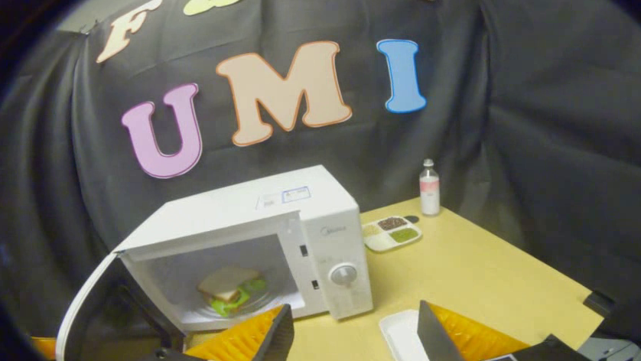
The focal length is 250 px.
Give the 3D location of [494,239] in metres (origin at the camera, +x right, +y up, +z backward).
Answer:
(0.447, -0.161, -0.507)

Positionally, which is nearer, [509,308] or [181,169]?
[509,308]

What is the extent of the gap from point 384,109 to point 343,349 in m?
0.72

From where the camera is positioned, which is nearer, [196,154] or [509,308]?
[509,308]

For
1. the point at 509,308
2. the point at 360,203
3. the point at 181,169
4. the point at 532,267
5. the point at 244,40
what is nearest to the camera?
the point at 509,308

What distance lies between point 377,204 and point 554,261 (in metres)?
0.81

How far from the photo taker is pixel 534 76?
1.787 feet

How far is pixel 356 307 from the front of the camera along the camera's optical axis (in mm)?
371

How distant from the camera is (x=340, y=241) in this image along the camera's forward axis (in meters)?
0.33

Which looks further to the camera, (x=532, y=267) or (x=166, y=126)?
(x=166, y=126)

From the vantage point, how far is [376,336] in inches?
13.01

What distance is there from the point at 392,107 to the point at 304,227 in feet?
1.93

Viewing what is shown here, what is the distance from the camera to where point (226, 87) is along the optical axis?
0.63 meters

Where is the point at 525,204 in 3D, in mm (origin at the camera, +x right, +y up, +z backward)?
(810, -83, -733)

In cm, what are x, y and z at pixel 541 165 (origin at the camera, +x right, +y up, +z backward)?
(78.9, 9.5, -62.9)

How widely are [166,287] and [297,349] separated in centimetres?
29.8

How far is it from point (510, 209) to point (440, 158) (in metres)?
0.43

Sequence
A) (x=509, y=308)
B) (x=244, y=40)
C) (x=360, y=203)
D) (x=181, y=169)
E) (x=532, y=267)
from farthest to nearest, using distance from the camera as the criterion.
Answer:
(x=360, y=203) > (x=181, y=169) > (x=244, y=40) > (x=532, y=267) > (x=509, y=308)

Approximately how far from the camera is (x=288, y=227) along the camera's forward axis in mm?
344

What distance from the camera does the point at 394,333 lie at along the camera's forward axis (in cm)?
31.5

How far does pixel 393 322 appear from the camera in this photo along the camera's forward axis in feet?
1.10

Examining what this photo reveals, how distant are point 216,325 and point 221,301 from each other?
6.3 cm

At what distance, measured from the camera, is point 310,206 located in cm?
34.7
